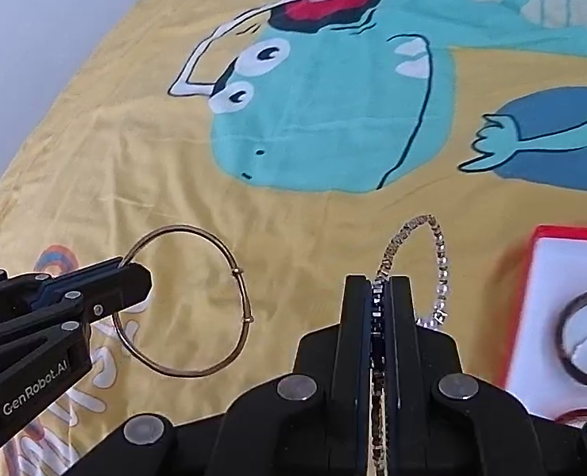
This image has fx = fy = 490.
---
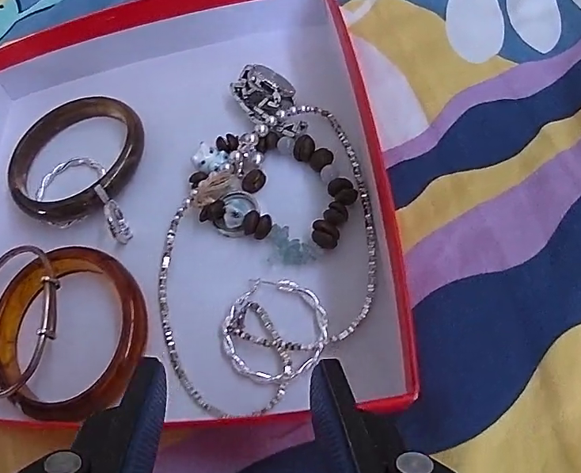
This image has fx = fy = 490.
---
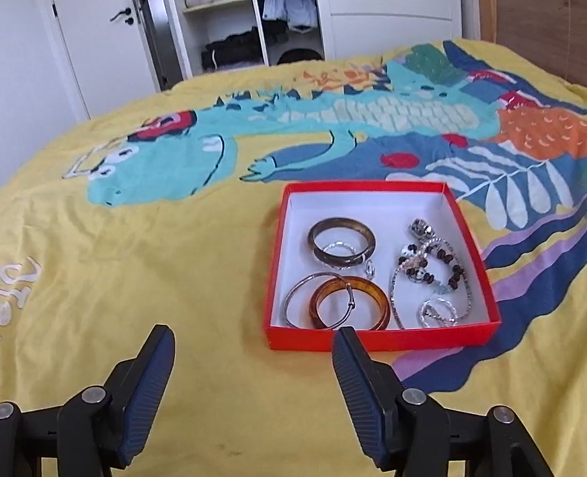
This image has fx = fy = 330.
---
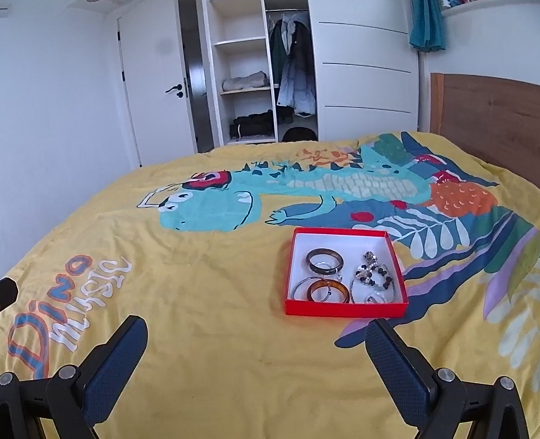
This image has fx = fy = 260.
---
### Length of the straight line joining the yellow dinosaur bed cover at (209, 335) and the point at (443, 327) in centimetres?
39

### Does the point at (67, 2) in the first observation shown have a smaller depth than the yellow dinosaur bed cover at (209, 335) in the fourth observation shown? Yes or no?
No.

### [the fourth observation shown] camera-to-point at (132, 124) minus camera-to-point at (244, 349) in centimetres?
183

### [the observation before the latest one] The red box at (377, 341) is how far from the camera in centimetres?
25

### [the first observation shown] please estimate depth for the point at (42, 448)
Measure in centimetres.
45

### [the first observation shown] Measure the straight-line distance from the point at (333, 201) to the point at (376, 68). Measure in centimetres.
20

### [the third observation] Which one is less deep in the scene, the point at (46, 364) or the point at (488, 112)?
point at (46, 364)

